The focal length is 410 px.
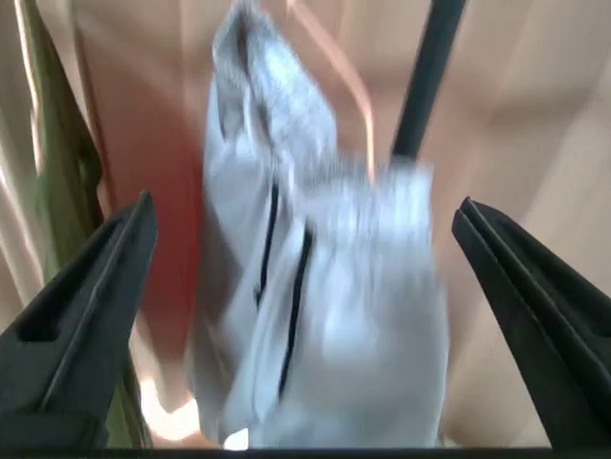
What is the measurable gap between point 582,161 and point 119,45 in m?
0.561

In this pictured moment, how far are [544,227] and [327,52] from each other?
1.267ft

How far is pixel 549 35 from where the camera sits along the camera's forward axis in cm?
43.6

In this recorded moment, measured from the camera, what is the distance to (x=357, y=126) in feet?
1.698

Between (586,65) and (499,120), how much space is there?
94 mm

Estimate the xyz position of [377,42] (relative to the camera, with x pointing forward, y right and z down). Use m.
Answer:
(0.448, 0.077, -0.200)

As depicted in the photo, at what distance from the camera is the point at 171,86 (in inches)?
18.45

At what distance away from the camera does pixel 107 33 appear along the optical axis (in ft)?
1.395

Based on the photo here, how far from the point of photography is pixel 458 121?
0.503 metres

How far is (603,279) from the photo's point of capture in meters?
0.648

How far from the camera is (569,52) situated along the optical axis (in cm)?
44.7

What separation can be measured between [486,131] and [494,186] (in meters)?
0.083

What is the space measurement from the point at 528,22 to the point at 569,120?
134mm

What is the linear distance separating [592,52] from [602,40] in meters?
0.013

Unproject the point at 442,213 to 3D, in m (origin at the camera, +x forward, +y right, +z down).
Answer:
(0.596, 0.192, -0.022)

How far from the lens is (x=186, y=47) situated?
0.443 m

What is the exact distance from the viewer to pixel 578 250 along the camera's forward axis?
619 mm

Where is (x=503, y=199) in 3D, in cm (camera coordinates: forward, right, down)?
(56.9, 26.4, -4.0)
